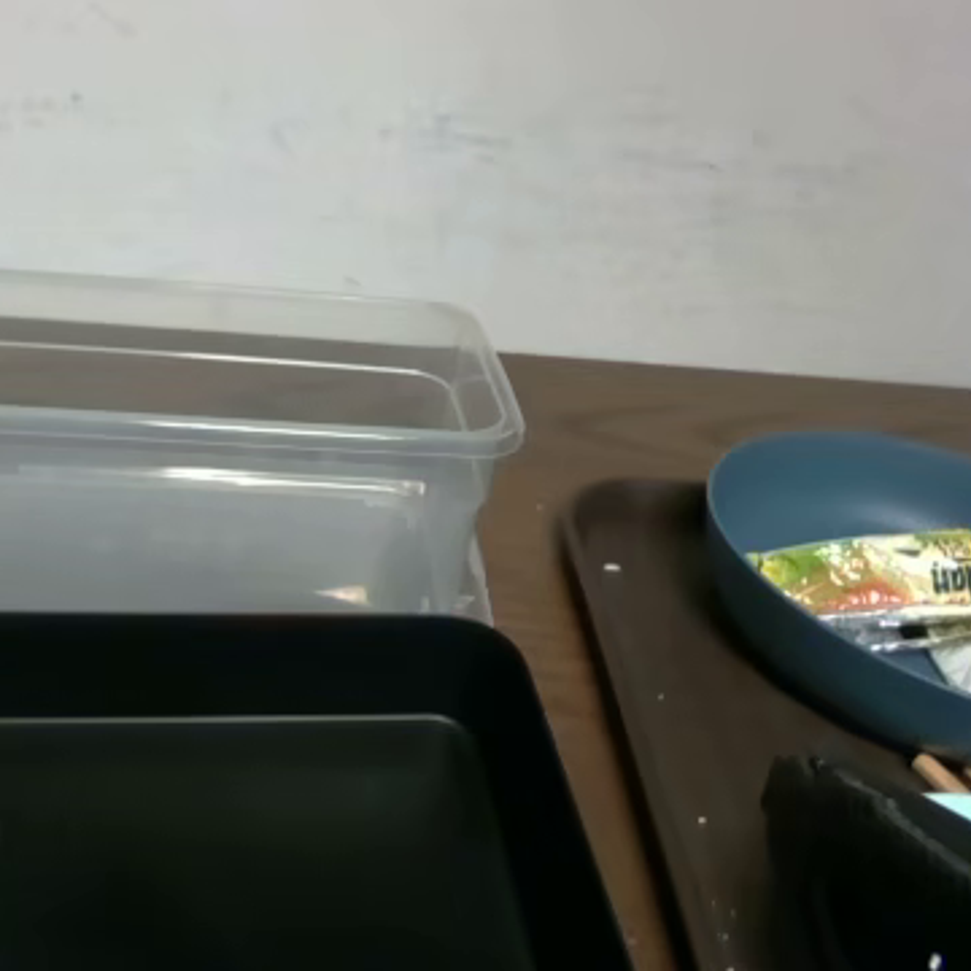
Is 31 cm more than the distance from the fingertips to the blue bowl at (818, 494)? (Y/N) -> N
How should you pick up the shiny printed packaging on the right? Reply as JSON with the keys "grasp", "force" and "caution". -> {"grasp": "pinch a raised edge from above", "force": "gentle", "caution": "avoid bumping the side of the dish or crushing the packaging"}
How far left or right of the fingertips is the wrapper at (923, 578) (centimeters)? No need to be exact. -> In the left-right direction, the wrapper at (923, 578) is displaced from the claw by 23 cm to the right.
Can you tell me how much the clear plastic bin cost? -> No, I can't tell its price from what I see.
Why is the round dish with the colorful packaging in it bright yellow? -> It isn't yellow; the round dish holding the packaging is blue.
